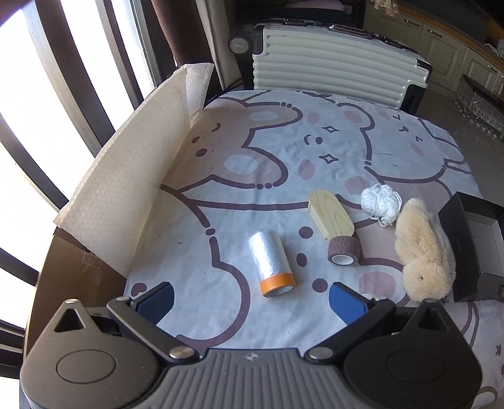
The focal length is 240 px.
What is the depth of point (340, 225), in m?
0.32
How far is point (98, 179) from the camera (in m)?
0.25
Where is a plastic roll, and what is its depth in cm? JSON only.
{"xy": [275, 276], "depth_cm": 27.1}
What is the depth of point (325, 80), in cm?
49.9
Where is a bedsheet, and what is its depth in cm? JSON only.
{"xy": [251, 161], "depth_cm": 42.2}
